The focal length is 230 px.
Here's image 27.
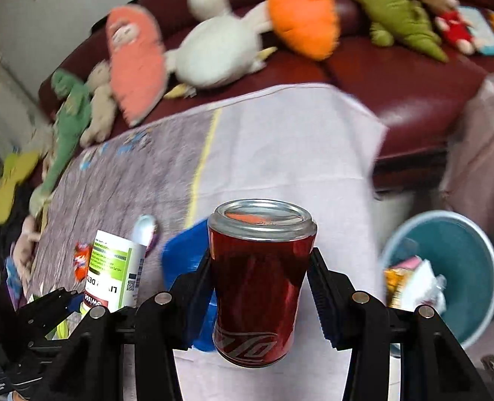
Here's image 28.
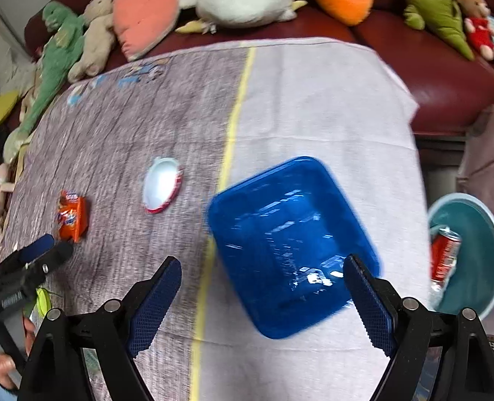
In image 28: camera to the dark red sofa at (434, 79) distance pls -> 0.379 m.
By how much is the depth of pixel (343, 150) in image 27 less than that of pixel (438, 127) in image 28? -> 0.070 m.
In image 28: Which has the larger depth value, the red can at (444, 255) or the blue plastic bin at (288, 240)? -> The red can.
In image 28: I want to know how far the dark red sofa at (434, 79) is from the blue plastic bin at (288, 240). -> 0.573 m.
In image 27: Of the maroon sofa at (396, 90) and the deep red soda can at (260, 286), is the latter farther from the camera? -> Nope.
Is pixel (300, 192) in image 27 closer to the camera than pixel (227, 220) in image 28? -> Nope.
